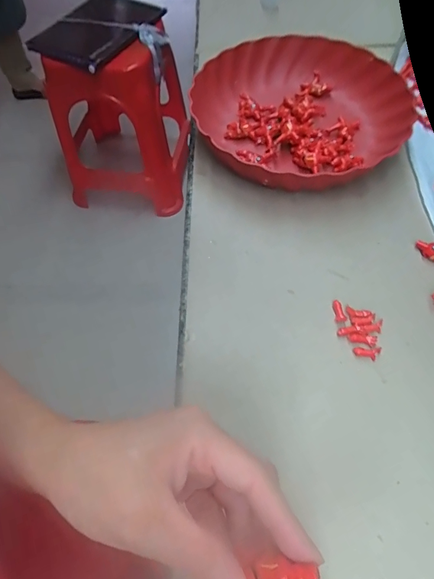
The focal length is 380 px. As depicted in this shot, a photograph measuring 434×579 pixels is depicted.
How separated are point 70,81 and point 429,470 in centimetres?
109.6

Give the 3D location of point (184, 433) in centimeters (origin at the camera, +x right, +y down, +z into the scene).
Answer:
(-1.5, 6.7, 17.8)

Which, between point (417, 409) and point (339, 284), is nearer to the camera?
point (417, 409)

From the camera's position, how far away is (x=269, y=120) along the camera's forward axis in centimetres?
45.8

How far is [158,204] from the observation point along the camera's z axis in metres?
1.283

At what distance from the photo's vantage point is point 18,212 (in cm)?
148.8

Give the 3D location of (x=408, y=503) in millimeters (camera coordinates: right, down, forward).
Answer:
(135, 150, 269)

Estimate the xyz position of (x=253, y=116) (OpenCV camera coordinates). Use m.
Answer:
(0.044, -0.207, 0.458)

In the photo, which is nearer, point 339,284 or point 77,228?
point 339,284

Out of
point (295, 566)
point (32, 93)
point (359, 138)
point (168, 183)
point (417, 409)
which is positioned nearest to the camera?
point (295, 566)

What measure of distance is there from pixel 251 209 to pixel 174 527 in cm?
30.9

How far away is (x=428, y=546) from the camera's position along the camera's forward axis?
25.8 centimetres

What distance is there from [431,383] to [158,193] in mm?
1087

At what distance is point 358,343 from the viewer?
324mm

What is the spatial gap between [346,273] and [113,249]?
1275 millimetres

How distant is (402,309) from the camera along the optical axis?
13.53 inches

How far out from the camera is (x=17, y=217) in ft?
4.873

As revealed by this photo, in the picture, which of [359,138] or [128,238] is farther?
[128,238]

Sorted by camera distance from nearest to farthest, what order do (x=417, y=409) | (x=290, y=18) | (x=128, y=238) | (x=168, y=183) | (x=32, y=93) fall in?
(x=417, y=409) < (x=290, y=18) < (x=168, y=183) < (x=128, y=238) < (x=32, y=93)

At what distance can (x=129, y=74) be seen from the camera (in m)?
0.936

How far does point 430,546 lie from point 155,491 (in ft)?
0.696

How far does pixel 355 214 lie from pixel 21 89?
73.55 inches

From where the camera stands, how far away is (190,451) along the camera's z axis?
17.6 centimetres
